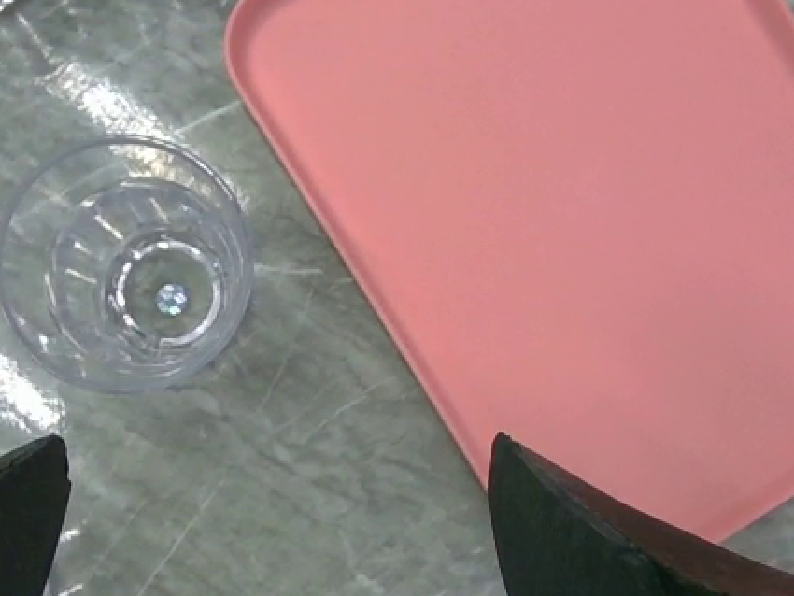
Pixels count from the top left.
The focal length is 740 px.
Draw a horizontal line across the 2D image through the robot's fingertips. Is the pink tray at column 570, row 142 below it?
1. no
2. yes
1
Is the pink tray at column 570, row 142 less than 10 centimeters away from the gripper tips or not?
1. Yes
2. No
2
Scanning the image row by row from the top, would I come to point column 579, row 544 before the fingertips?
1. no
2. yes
1
